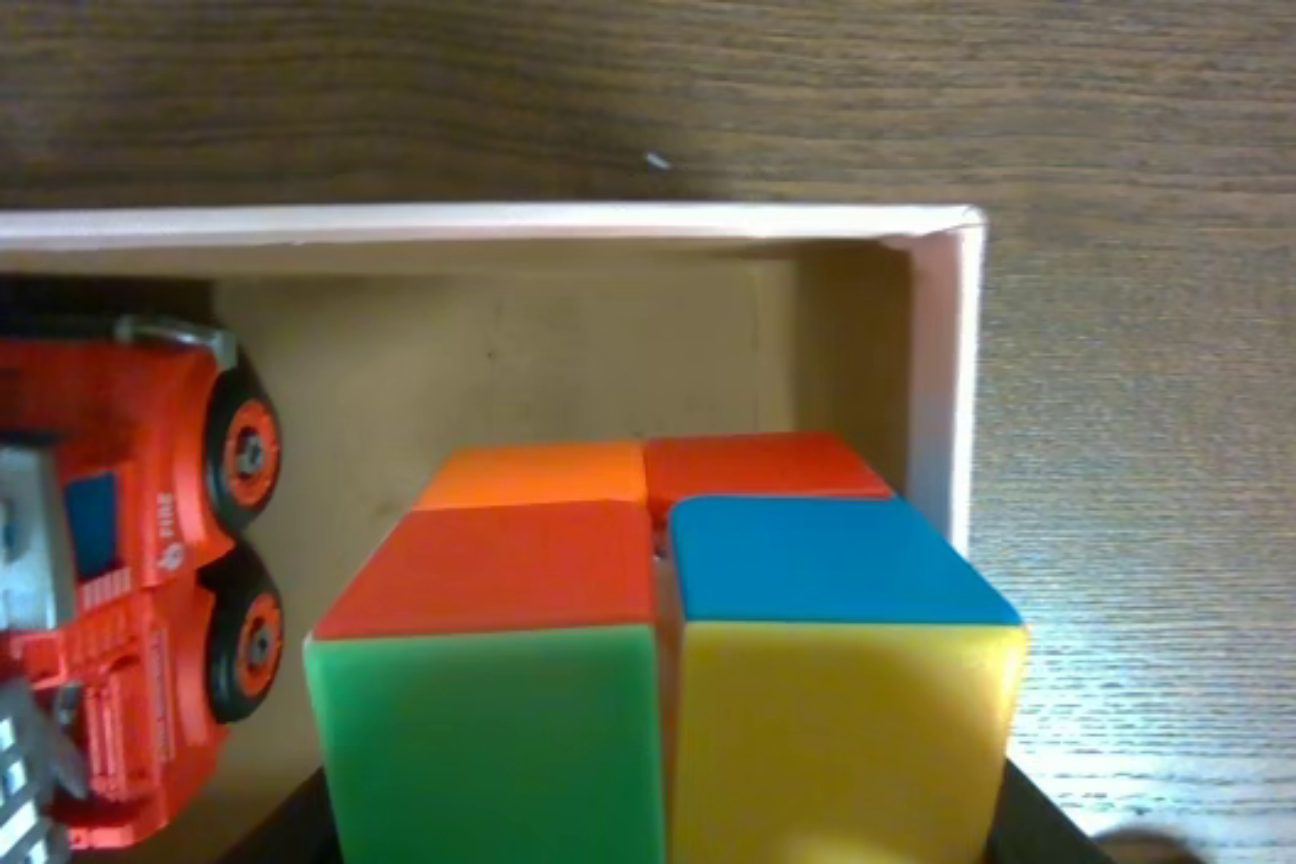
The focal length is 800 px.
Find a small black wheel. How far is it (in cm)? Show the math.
Position in the image: (241, 450)
Endpoints: (243, 369), (243, 531)
Span in the image = 531 - 369 = 162 px
Actual span: about 3.5 cm
Distance from the camera = focal length * actual span / span in the image = 800 * 3.5 / 162 = 17.3 cm
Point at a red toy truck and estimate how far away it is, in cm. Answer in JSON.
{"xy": [72, 445], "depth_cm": 13.5}
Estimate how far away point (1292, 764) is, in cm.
22.2
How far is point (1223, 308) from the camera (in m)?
0.20
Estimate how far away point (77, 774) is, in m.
0.14
